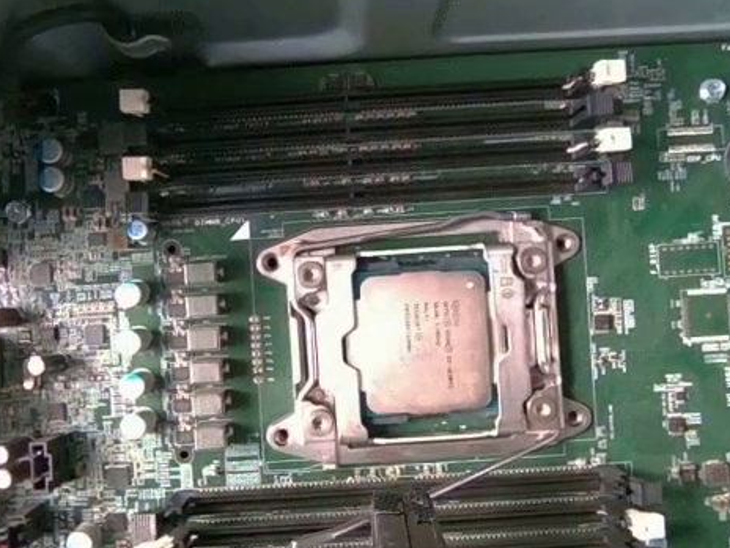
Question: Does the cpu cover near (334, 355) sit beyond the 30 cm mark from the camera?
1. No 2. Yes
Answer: 1

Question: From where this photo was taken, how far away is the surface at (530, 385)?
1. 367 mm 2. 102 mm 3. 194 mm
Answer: 3

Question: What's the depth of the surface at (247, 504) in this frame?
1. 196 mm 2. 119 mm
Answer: 1

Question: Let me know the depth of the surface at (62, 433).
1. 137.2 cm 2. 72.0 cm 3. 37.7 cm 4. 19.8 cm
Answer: 4

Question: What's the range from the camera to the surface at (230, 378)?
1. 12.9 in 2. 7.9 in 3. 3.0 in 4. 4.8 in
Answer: 2

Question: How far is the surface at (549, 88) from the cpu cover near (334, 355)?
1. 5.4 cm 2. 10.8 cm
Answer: 2

